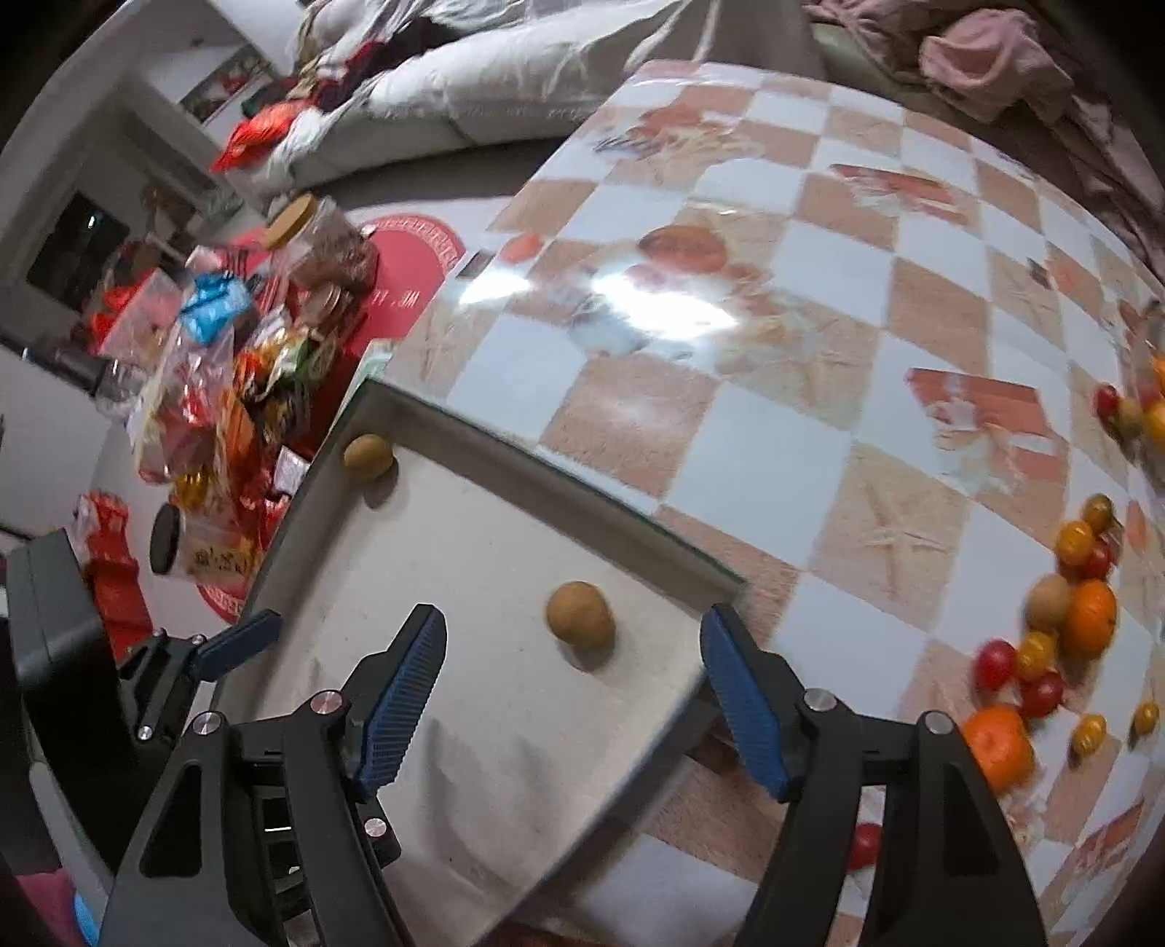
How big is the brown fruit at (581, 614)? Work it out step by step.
Actual size ≈ 2.3 cm
Endpoints: (549, 627), (607, 605)
Size in the image = √((607 − 549)² + (627 − 605)²) = 62 px
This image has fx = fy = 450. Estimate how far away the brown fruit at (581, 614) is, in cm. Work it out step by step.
Depth = focal length × actual size ÷ size in the image = 450 × 2.3 ÷ 62 = 16.7 cm
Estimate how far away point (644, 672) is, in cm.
16.5
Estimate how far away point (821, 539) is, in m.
0.16
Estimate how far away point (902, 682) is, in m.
0.13
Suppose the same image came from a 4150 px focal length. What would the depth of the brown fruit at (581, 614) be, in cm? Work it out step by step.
Depth = focal length × actual size ÷ size in the image = 4150 × 2.3 ÷ 62 = 154.0 cm
